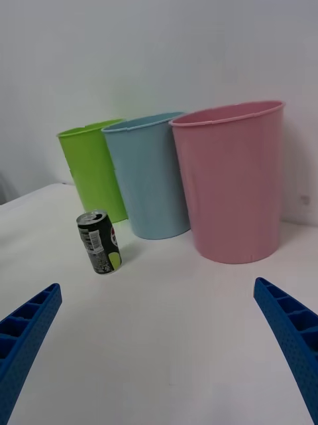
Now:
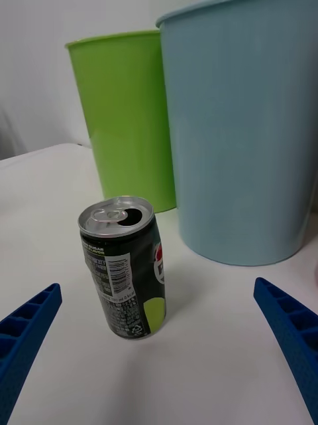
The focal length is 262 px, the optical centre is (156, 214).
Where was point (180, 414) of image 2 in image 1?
[125, 291]
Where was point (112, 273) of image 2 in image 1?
[92, 239]
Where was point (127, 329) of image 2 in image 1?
[102, 268]
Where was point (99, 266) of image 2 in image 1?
[86, 237]
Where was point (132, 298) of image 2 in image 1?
[102, 251]
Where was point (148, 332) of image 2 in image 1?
[113, 269]
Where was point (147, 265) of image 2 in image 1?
[107, 235]
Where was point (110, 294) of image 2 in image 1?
[93, 249]
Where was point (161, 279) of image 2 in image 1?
[115, 244]
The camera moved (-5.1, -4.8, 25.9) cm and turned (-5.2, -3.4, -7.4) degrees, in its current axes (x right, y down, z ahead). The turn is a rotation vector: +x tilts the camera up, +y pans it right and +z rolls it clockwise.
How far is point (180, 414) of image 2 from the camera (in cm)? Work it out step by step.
Match in image 1: (125, 291)
Lens distortion: small
Without the rotation = (125, 291) rotated by (5.2, 3.4, 7.4) degrees = (133, 262)
Parallax in y = 262 − 414 = -152 px
Pixels from centre = 262 − 214 = 48 px
Depth = (focal length × move down − pixels from centre × move ahead) / parallax = (262 × (-4.8) − 48 × 25.9) / (-152) = (-1257.6 − 1243.2) / (-152) = -2500.8 / (-152) = 16.5 cm
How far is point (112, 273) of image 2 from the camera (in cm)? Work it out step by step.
Match in image 1: (92, 239)
Lens distortion: small
Without the rotation = (92, 239) rotated by (5.2, 3.4, 7.4) degrees = (107, 208)
Parallax in y = 208 − 273 = -65 px
Pixels from centre = 208 − 214 = -6 px
Depth = (focal length × move down − pixels from centre × move ahead) / parallax = (262 × (-4.8) − (-6) × 25.9) / (-65) = (-1257.6 − (-155.4)) / (-65) = -1102.2 / (-65) = 17.0 cm
